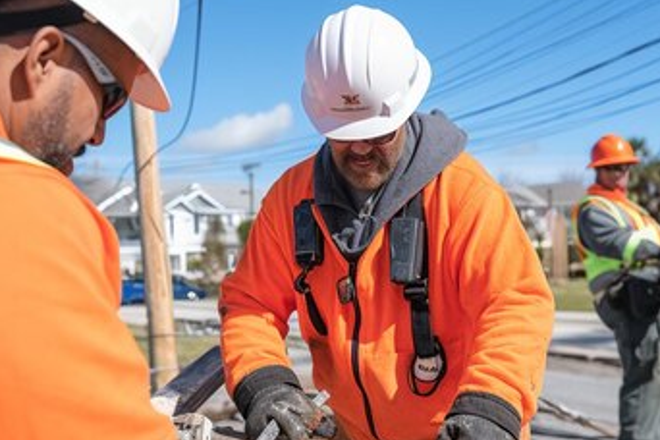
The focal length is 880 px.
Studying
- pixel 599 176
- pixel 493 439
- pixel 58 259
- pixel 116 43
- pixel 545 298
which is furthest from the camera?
pixel 599 176

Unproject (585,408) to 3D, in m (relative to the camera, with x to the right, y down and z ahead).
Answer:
(2.68, 1.97, 9.30)

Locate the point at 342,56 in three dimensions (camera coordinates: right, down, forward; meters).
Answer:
(0.04, -0.56, 3.04)

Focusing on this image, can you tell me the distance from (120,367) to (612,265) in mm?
5710

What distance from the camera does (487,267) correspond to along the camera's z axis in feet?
8.96

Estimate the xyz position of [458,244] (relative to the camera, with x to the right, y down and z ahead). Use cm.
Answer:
(41, 8, 280)

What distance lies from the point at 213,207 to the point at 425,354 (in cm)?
6104

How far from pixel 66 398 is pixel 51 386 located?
0.03 m

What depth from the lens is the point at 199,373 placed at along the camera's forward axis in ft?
13.7

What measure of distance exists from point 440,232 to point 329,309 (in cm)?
49

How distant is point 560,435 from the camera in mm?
7782

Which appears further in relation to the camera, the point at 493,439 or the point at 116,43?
the point at 493,439

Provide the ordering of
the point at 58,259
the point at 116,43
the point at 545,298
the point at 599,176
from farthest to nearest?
the point at 599,176 → the point at 545,298 → the point at 116,43 → the point at 58,259

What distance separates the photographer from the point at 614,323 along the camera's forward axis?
20.9 feet

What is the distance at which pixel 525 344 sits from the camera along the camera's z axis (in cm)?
260

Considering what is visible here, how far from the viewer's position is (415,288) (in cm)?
285

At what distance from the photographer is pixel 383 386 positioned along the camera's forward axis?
2930 mm

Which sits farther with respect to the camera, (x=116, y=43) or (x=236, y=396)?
(x=236, y=396)

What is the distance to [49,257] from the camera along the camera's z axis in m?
1.21

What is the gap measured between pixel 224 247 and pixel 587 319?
30889mm

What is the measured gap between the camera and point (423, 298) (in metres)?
2.85

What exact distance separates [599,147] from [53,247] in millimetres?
6111

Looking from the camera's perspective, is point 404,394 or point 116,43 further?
point 404,394
